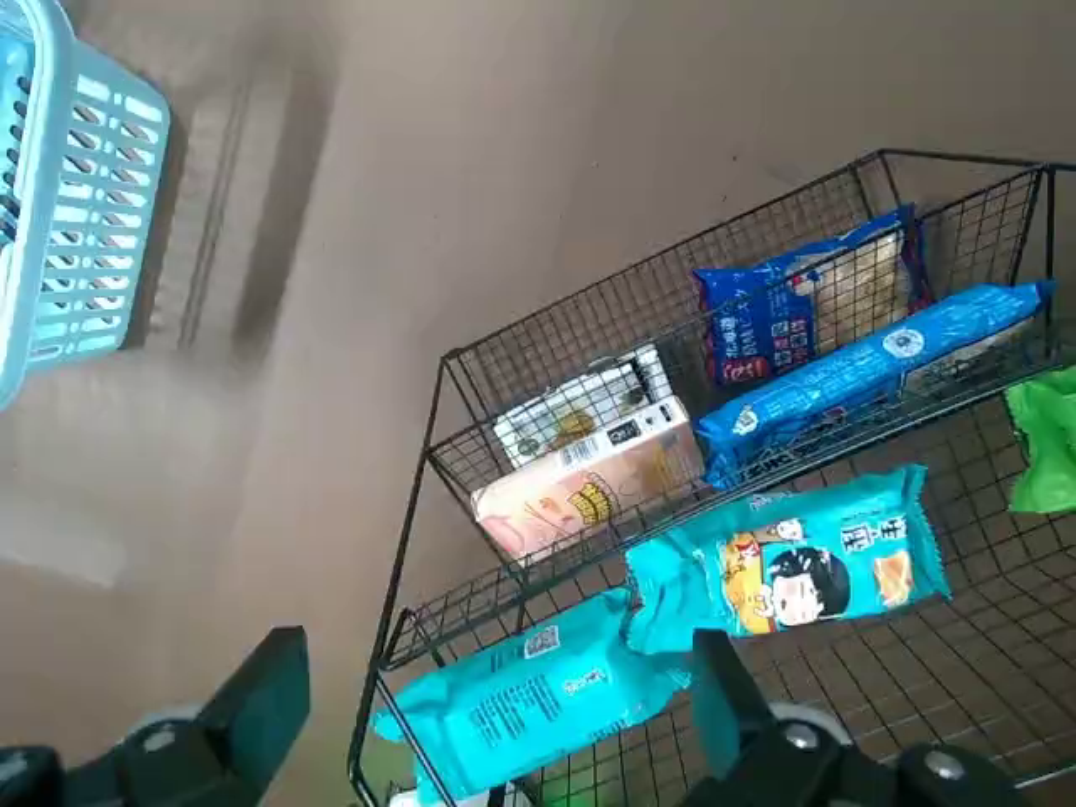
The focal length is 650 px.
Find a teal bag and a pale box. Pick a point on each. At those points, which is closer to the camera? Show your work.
Teal bag: at (522, 690), depth ≈ 25.6 cm
Pale box: at (589, 464), depth ≈ 42.5 cm
Depths: 25.6 < 42.5
Answer: teal bag
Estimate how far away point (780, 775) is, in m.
0.086
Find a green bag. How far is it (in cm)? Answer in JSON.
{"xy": [1044, 439], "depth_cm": 23.6}
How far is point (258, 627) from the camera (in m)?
0.686
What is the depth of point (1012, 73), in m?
0.549
